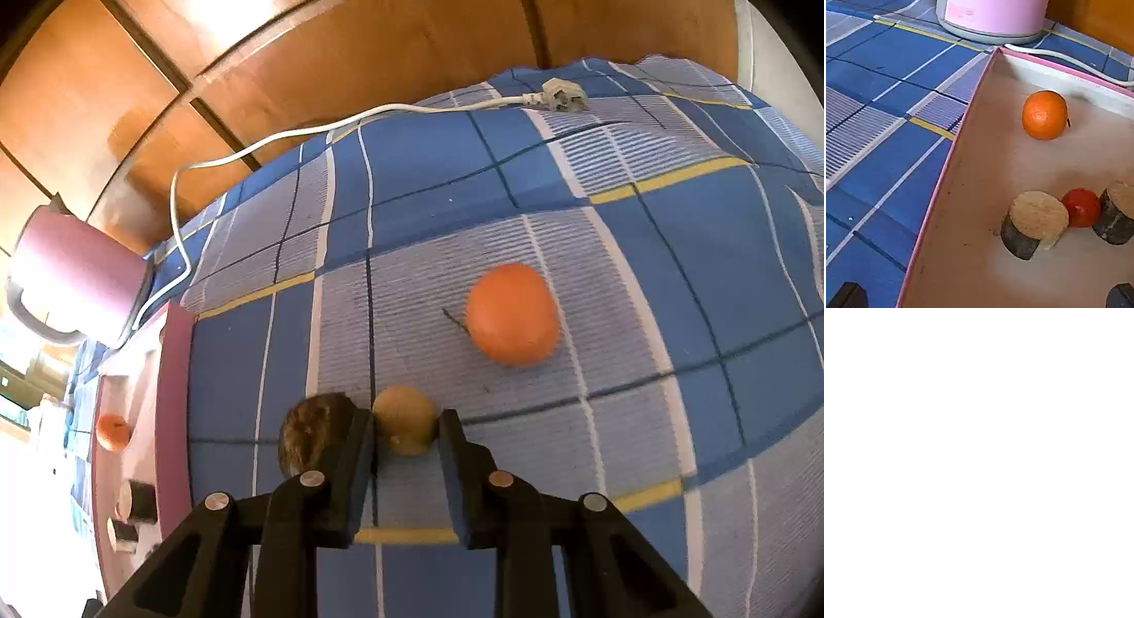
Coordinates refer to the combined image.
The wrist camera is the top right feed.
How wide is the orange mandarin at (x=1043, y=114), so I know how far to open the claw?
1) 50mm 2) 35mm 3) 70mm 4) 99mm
2)

